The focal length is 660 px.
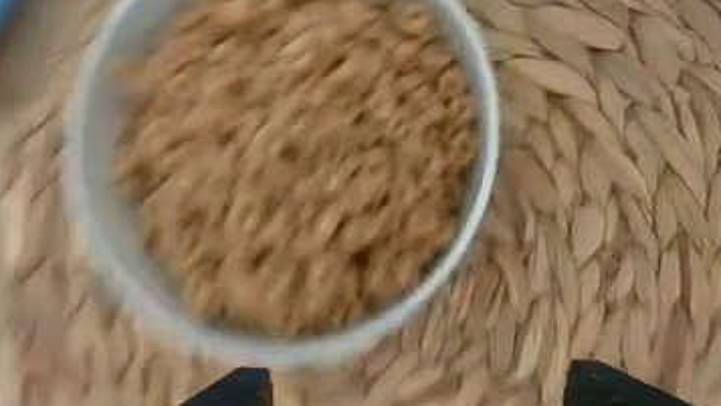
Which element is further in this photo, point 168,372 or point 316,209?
point 168,372

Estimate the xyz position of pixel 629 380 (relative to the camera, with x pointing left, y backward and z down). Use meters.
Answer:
(-0.038, -0.090, 0.025)

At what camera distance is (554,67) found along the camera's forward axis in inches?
11.19

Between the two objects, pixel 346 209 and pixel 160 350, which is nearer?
pixel 346 209

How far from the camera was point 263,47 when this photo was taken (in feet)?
0.83

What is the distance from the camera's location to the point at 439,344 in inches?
10.98

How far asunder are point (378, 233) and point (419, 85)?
5.6cm

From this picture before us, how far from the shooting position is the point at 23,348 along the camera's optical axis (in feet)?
1.05

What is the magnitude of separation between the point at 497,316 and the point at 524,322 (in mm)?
11

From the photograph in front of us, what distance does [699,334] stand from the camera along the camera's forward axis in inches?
10.21

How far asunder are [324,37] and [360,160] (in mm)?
50

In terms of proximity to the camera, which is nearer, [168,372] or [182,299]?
[182,299]

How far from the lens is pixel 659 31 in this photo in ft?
0.91

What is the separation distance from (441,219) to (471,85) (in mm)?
48

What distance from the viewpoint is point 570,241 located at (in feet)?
0.90

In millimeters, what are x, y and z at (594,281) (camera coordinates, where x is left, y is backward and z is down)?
(-98, -270, 33)

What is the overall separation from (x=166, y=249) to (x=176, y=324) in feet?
0.11

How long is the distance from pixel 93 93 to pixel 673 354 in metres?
0.25

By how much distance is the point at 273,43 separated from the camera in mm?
253

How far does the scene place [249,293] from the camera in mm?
237

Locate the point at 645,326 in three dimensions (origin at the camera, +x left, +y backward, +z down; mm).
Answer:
(-117, -263, 51)
